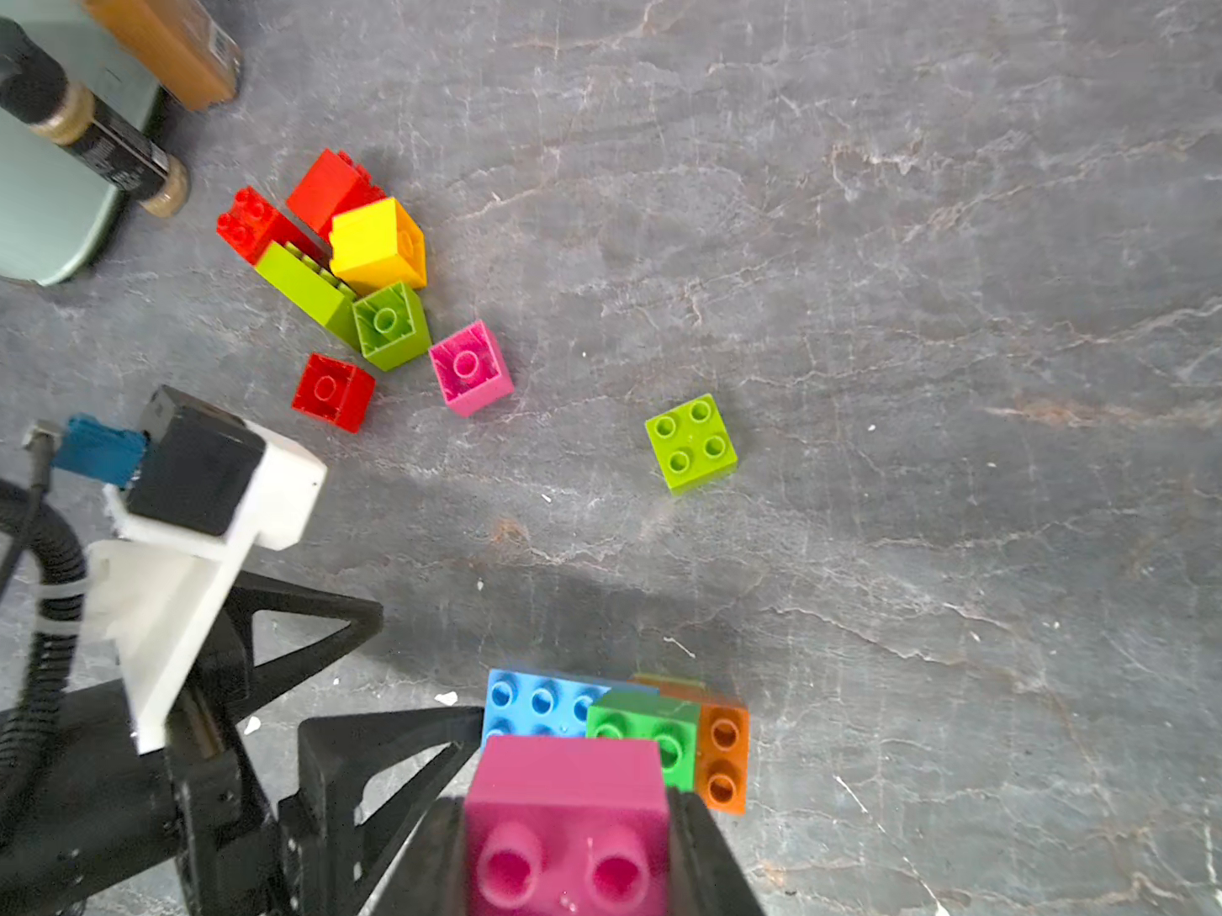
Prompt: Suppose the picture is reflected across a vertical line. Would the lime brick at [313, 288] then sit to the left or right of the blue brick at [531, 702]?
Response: right

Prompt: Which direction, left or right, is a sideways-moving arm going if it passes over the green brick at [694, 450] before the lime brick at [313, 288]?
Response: left

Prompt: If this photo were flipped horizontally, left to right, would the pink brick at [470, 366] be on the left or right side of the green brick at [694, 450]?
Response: right

